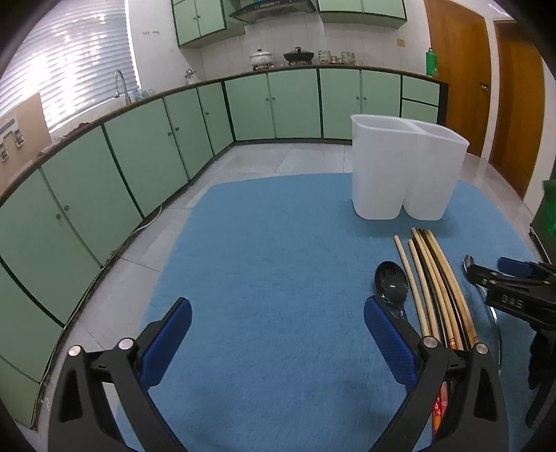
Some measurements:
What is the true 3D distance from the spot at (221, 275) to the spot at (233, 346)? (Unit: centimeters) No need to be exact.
Straight line: 8 centimeters.
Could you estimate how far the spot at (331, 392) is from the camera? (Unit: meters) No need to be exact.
The depth is 0.13 meters.
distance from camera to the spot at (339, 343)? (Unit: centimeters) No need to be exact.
The depth is 16 centimeters.
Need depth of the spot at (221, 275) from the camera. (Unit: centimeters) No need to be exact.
Approximately 22 centimeters.
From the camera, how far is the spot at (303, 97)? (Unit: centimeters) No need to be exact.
Looks like 158 centimeters.
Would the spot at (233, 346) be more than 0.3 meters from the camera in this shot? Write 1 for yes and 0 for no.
0
